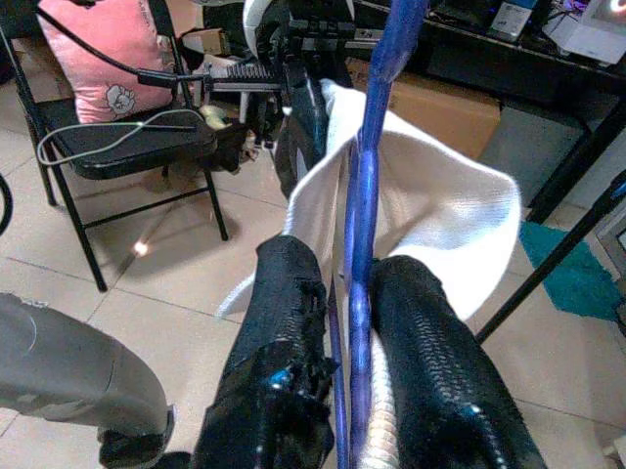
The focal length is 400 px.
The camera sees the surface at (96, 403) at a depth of 37.9 cm.
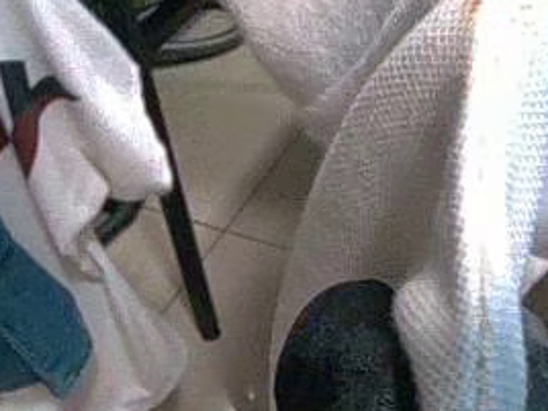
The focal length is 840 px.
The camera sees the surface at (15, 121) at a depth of 57.5 cm.
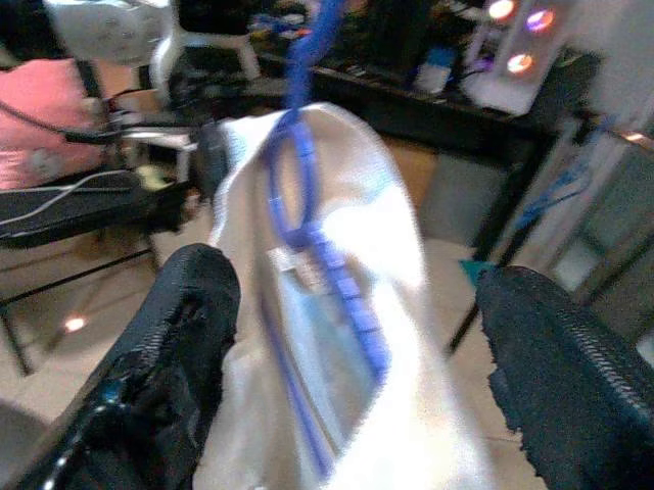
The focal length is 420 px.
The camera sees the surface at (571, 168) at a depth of 74.9 cm.
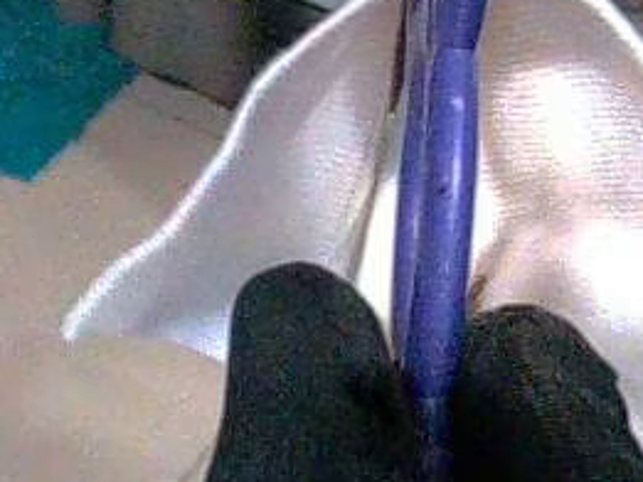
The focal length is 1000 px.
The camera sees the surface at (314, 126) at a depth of 12.2 cm.
